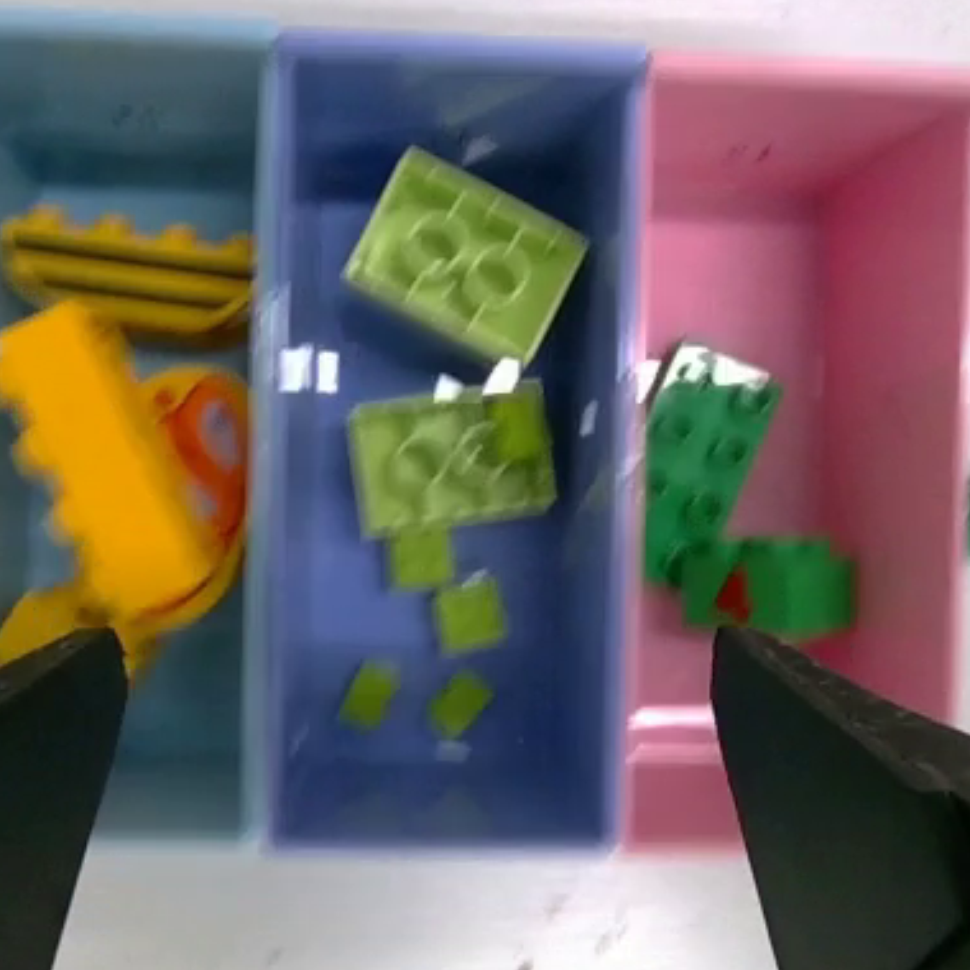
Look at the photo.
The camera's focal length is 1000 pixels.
Q1. Trimming the picture strip by strip from its top, does the dark green legos at column 710, row 463 survive longer than the lime green legos at column 465, row 251?
A1. Yes

Q2. Taking min over x of the image's centre point and the pink bin at column 823, row 220, which would be picked, the object or the centre?
A2. The centre

Q3. A robot computes the horizontal offset from the yellow-orange legos at column 98, row 463 to the lime green legos at column 465, row 251 in image pixels, with x increasing rightward. Is that offset negative or positive?
A3. Positive

Q4. To find the dark green legos at column 710, row 463 in the image after spotting the yellow-orange legos at column 98, row 463, should I look left or right?
A4. Right

